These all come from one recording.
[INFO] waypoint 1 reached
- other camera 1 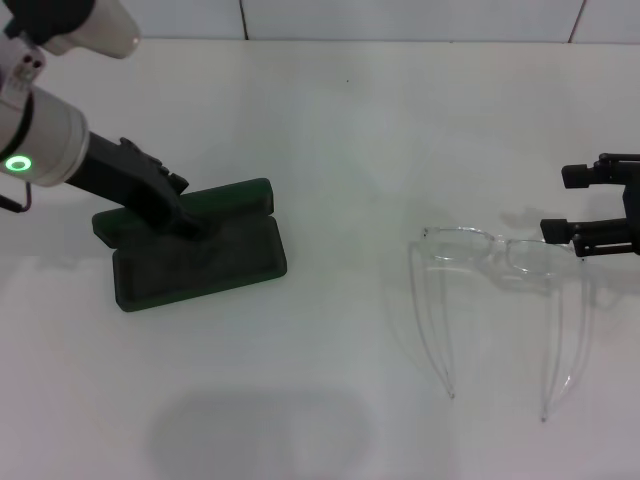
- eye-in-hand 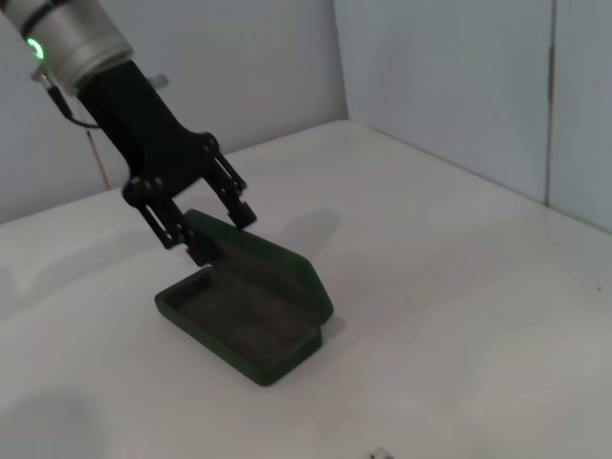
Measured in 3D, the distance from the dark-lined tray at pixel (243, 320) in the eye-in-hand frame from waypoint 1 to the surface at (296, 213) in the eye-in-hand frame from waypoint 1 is 212 mm.
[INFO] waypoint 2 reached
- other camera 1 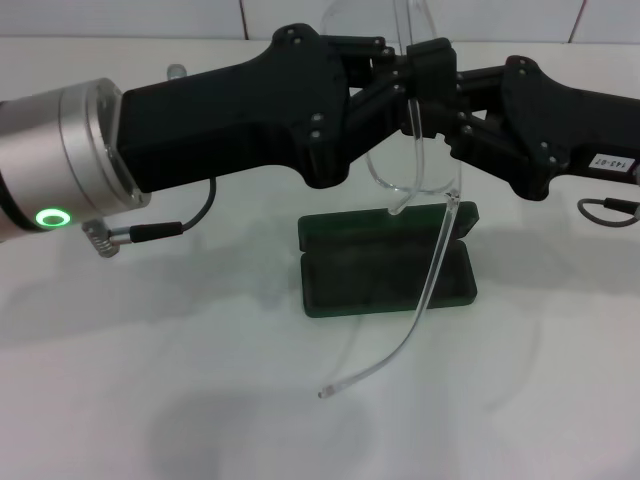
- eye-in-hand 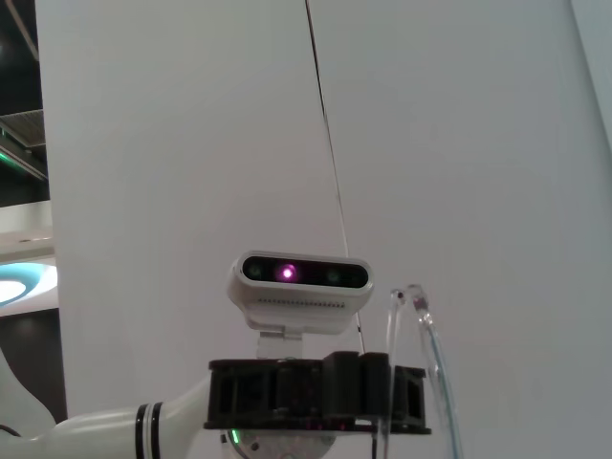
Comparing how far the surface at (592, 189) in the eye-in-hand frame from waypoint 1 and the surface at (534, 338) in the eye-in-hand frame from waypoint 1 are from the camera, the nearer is the surface at (534, 338) in the eye-in-hand frame from waypoint 1.
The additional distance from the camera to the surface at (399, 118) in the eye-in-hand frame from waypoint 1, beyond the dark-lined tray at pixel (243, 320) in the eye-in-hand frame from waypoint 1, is 300 mm.
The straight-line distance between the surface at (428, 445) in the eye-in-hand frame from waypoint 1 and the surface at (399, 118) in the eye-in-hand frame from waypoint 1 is 517 mm.
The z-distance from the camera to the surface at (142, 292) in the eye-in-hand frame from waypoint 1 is 576 mm.
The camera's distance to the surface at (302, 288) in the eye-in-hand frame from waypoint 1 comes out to 459 mm.
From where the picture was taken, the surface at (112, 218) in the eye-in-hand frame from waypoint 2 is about 791 mm away.
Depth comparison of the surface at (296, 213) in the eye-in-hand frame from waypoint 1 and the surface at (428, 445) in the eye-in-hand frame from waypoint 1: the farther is the surface at (296, 213) in the eye-in-hand frame from waypoint 1.
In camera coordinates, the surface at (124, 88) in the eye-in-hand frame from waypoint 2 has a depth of 819 mm.
